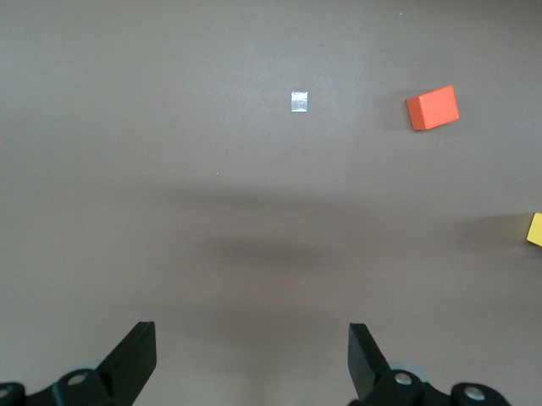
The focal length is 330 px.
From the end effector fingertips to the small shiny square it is 41.3 cm.
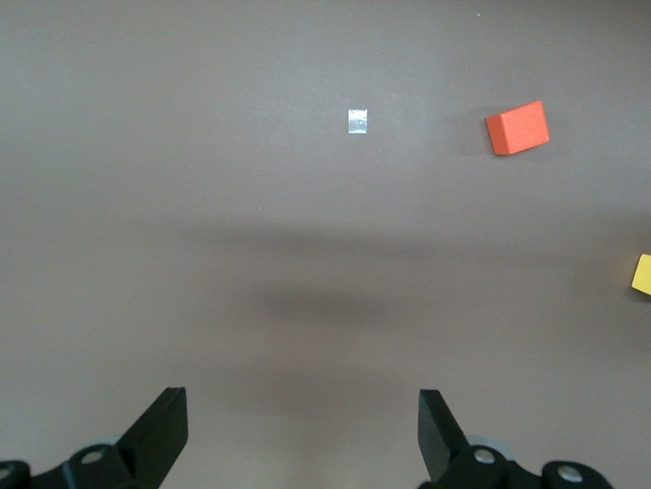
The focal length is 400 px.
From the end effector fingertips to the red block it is 42.6 cm.
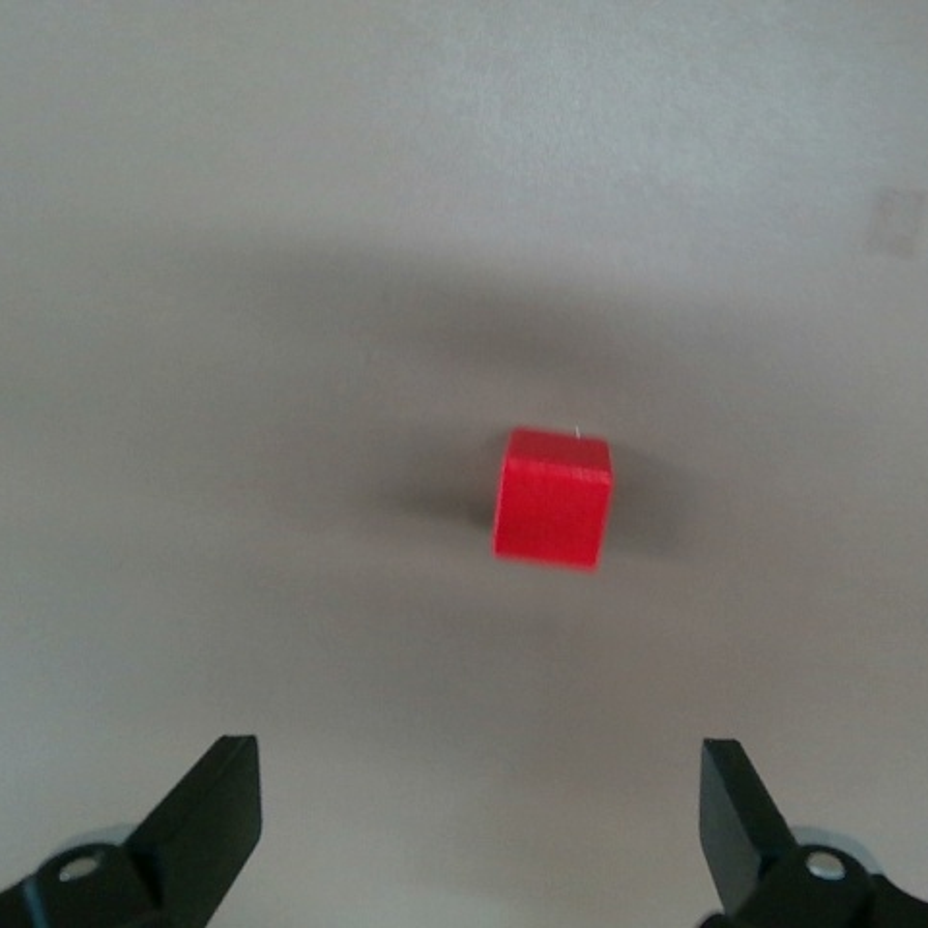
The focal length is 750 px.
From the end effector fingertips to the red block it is 17.7 cm.
